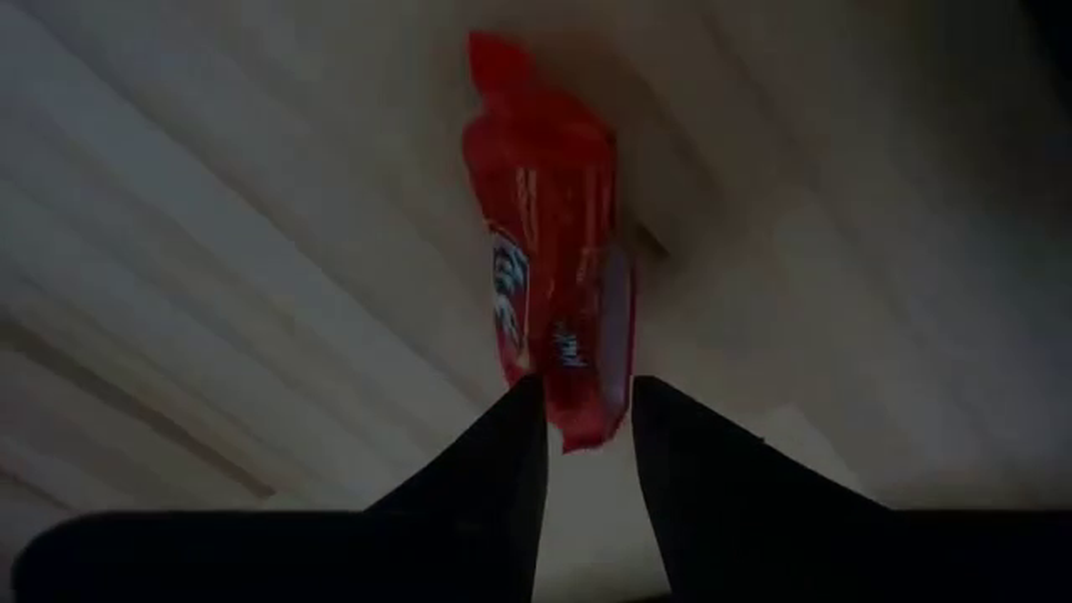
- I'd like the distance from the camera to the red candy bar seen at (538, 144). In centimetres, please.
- 9 centimetres
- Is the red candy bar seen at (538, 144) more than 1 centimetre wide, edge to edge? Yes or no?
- Yes
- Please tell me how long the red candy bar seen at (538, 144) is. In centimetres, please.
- 8 centimetres
